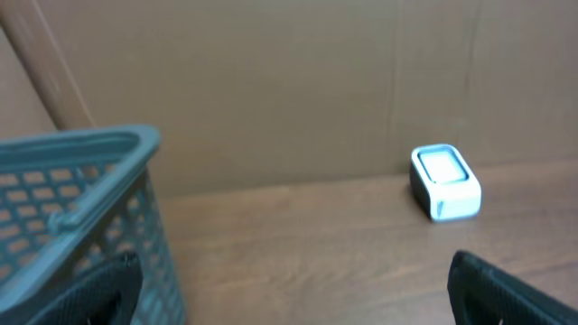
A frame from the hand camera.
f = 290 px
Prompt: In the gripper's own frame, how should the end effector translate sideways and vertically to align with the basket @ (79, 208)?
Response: Move 13.3 cm left and 3.5 cm down.

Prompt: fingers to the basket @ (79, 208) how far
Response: About 16.0 cm straight-line.

